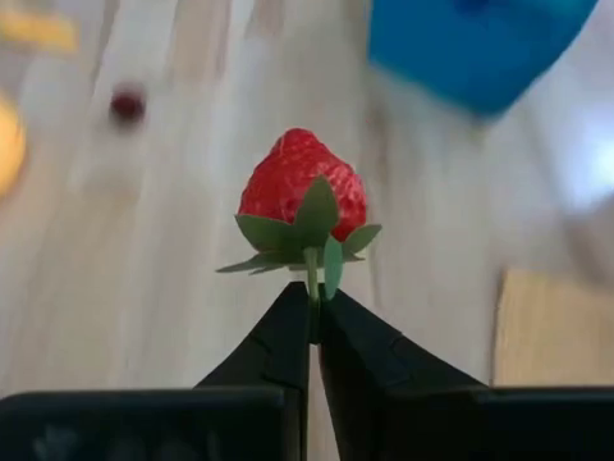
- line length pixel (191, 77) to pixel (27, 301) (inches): 6.9
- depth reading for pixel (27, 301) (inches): 7.8
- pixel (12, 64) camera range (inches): 10.7
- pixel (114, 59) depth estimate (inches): 11.2
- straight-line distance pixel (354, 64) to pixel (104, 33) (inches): 7.3
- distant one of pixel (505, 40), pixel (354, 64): pixel (354, 64)
